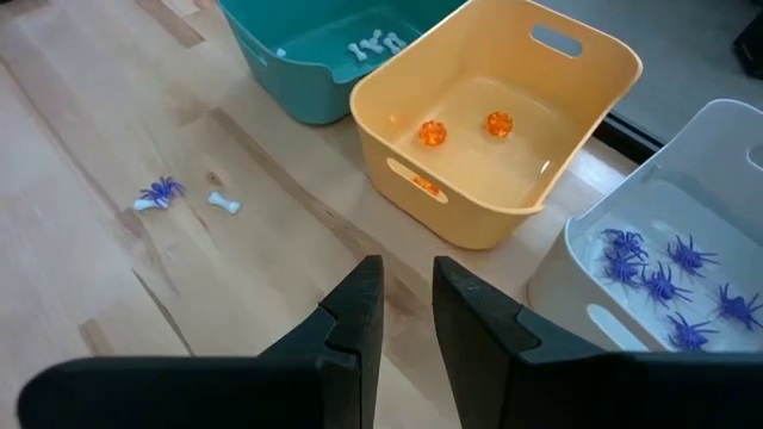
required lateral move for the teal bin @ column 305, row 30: left
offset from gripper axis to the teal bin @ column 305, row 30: 0.087 m left, 0.092 m up
